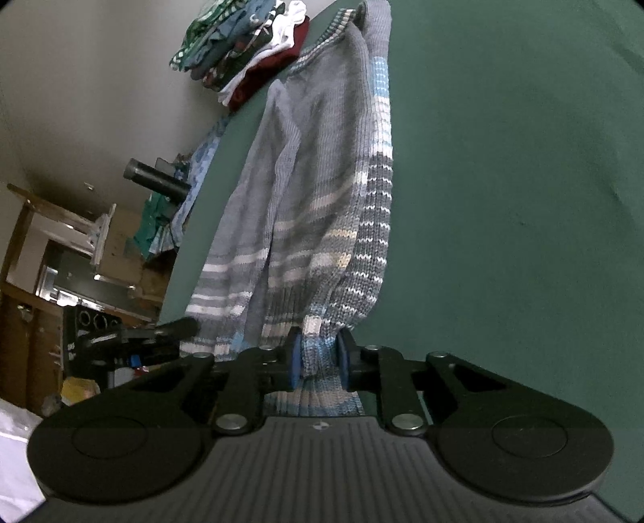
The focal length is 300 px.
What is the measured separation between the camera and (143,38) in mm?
571

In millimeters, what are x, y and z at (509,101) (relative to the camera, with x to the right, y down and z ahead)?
(109, -94, 132)

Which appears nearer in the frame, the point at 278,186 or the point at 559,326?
the point at 559,326

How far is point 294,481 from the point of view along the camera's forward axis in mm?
40

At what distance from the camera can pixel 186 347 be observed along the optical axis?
281 millimetres

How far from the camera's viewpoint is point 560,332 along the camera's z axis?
87mm

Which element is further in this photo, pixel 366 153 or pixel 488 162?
pixel 366 153

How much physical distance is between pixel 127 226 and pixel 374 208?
1550 mm

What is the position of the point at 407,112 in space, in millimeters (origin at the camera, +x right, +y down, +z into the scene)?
(62, -109, 196)

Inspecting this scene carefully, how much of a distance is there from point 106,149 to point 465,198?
5.183ft

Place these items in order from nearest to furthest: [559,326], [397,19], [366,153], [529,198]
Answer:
[559,326]
[529,198]
[366,153]
[397,19]

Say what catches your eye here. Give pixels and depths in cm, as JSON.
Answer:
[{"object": "grey knitted sweater", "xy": [305, 193], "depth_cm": 22.7}, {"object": "green table", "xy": [502, 200], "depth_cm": 12.4}]

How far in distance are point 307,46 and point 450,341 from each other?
0.550m

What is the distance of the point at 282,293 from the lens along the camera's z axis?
207 mm

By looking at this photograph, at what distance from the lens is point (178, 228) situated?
712 mm

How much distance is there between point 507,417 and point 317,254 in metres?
0.138

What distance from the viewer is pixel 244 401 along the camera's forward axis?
6.5cm

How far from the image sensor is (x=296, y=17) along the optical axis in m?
0.460
